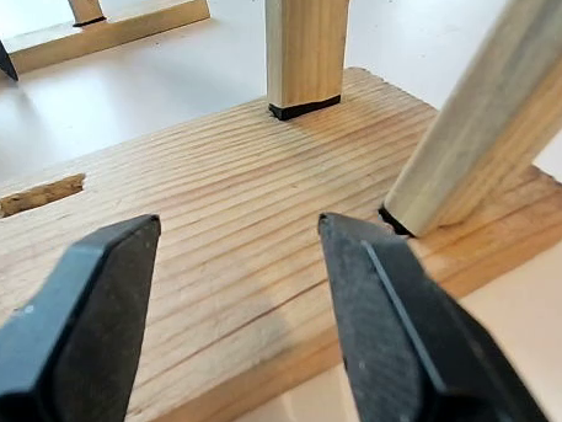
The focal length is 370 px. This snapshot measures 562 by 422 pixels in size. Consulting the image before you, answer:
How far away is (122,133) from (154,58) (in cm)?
10.9

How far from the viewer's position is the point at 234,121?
188mm

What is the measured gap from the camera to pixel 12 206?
6.18 inches

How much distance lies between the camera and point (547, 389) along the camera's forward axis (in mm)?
123

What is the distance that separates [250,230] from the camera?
5.39 inches

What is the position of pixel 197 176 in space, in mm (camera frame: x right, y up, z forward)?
(-36, 15, 159)

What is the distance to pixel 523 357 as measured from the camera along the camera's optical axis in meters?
0.129

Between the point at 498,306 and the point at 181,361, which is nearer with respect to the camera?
the point at 181,361

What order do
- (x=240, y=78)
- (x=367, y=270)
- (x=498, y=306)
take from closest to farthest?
(x=367, y=270) < (x=498, y=306) < (x=240, y=78)

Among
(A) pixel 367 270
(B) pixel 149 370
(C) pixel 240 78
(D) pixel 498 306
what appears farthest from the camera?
(C) pixel 240 78

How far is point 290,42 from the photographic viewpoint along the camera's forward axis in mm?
165

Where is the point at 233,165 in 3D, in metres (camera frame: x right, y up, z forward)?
(-0.021, 0.020, 0.163)

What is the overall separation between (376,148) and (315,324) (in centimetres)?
8.7

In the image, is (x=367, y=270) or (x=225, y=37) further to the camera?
(x=225, y=37)

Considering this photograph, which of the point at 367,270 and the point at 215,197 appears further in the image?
the point at 215,197

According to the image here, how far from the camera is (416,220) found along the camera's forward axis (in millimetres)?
128

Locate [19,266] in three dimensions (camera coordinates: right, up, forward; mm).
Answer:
(-95, -20, 129)

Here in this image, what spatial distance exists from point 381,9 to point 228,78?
0.547 ft

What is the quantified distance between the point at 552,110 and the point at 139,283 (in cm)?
10.4

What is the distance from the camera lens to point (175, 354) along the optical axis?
0.345 feet

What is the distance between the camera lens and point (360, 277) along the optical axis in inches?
3.04

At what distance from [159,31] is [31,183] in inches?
9.58

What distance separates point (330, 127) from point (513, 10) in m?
0.101
